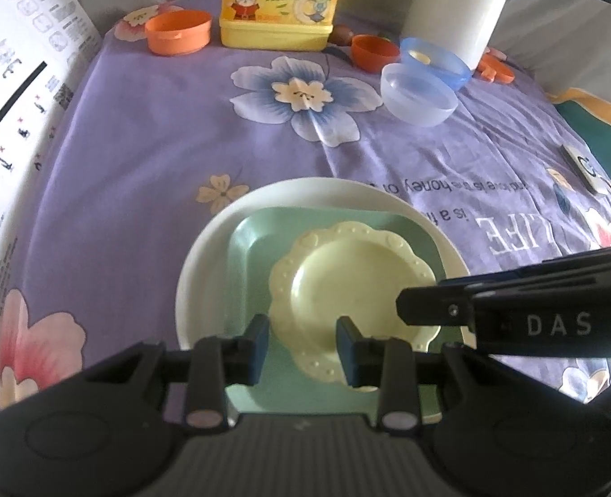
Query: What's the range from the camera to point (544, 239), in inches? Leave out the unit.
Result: 11.1
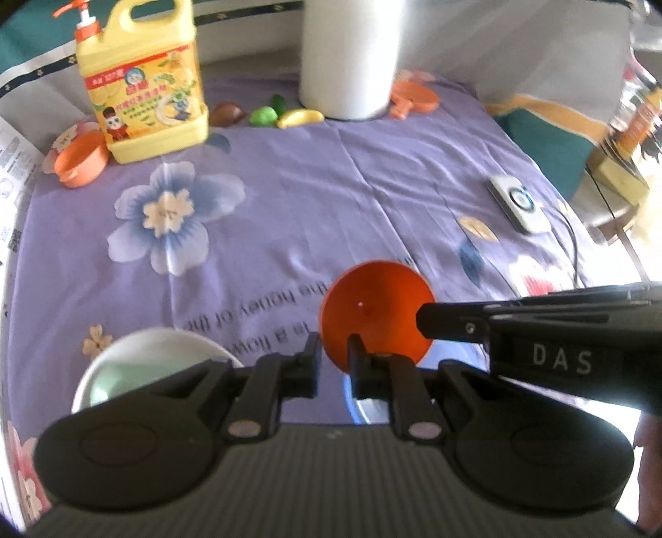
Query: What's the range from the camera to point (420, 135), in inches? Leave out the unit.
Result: 16.5
